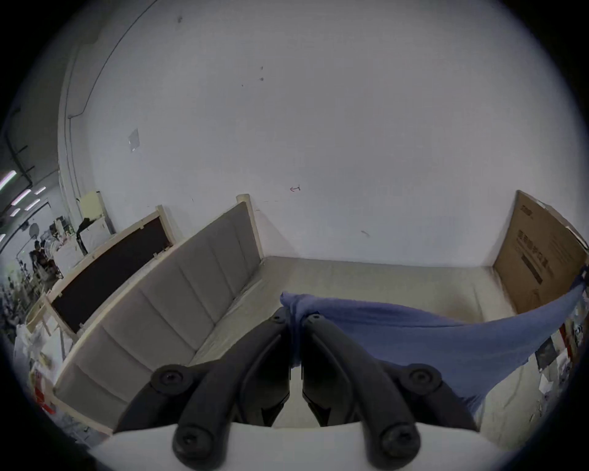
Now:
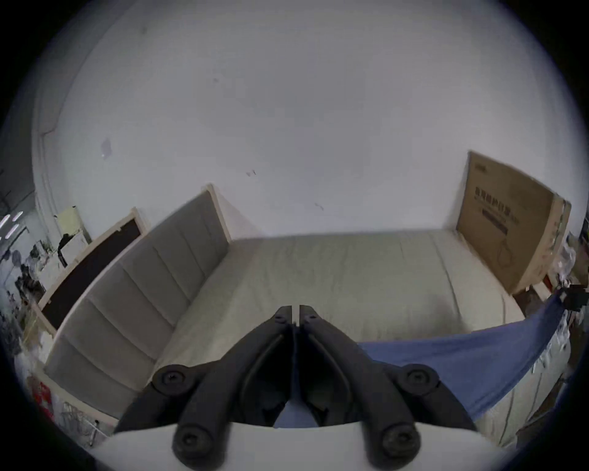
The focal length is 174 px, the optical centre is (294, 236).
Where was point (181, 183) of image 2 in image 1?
[212, 188]
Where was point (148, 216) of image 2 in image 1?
[174, 217]
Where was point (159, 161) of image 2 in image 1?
[189, 161]
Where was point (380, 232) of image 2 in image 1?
[421, 265]
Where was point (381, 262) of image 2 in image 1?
[422, 301]
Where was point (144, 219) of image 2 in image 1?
[170, 219]
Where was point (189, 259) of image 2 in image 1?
[218, 279]
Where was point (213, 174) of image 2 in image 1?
[249, 183]
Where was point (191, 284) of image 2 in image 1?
[219, 305]
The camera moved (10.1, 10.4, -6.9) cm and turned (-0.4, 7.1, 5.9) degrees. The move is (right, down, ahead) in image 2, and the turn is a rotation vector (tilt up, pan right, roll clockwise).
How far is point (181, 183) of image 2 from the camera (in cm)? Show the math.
Match in image 1: (212, 188)
Lens distortion: too large to triangulate
Depth: about 92.5 cm
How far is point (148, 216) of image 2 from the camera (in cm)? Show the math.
Match in image 1: (174, 217)
Lens distortion: too large to triangulate
Depth: about 110.9 cm
